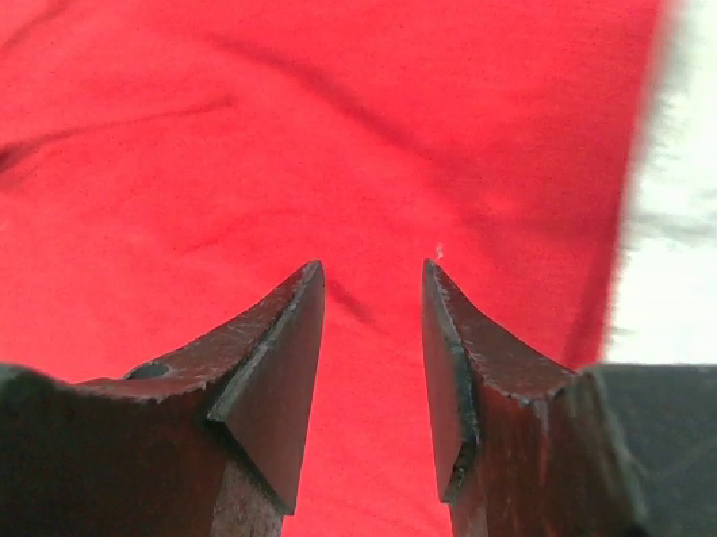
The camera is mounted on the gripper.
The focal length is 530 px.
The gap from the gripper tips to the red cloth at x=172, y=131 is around 12.1 cm.
